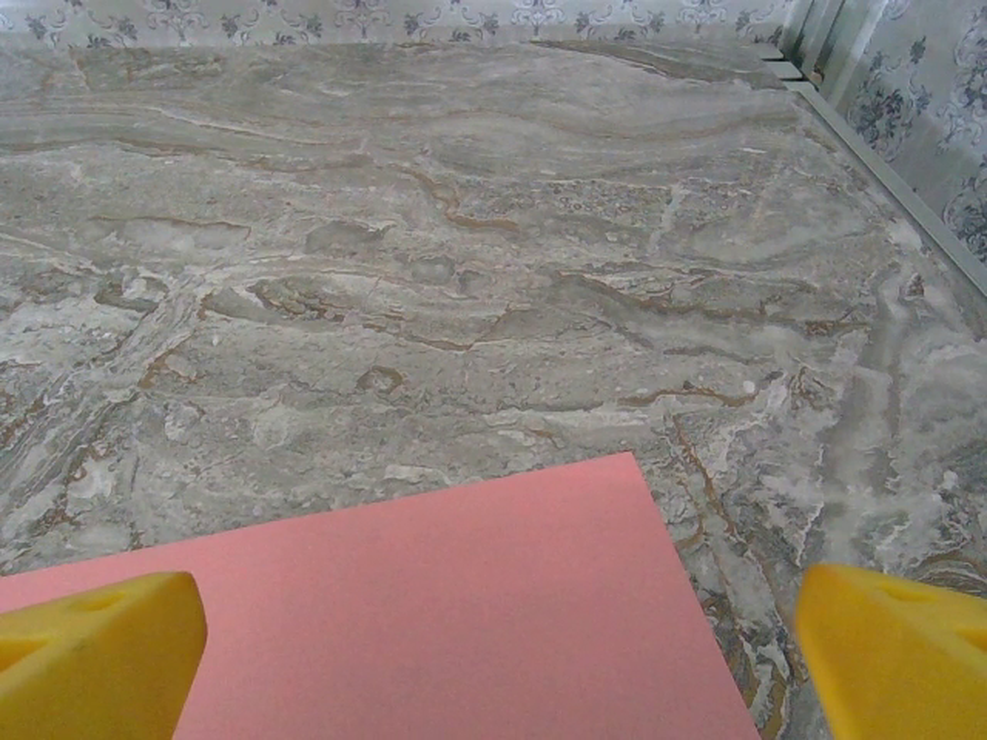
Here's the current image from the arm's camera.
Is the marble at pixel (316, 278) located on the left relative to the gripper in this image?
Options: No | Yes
Yes

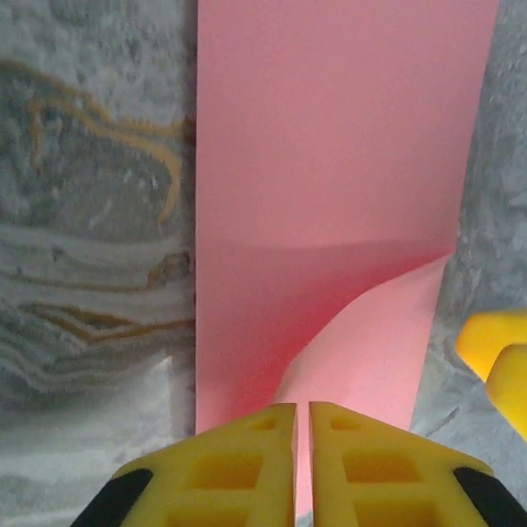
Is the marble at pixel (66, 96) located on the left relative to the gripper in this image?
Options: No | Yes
Yes

